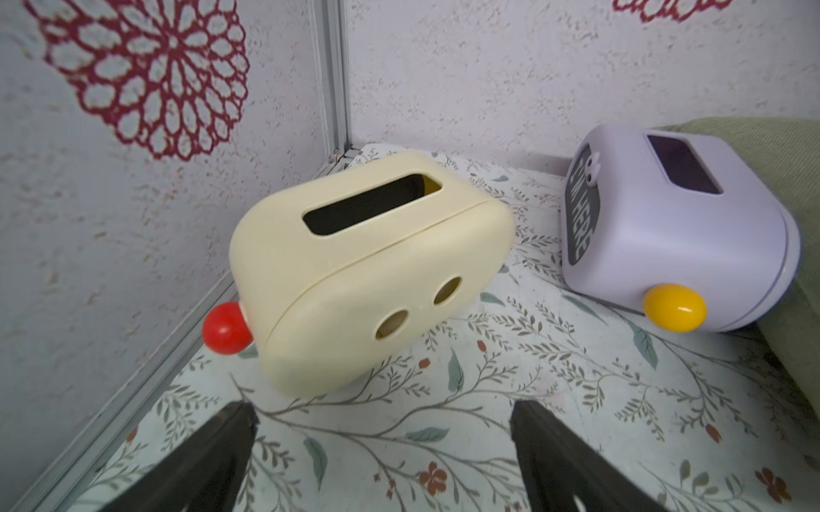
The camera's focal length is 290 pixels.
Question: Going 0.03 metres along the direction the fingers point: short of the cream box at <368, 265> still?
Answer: Yep

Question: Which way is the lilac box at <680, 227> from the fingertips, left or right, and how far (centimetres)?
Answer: Maybe 18.5 centimetres to the right.

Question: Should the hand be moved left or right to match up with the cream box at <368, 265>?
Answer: It's left for the cream box at <368, 265>.

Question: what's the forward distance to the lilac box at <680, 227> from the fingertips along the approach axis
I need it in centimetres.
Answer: 10.8 centimetres more.

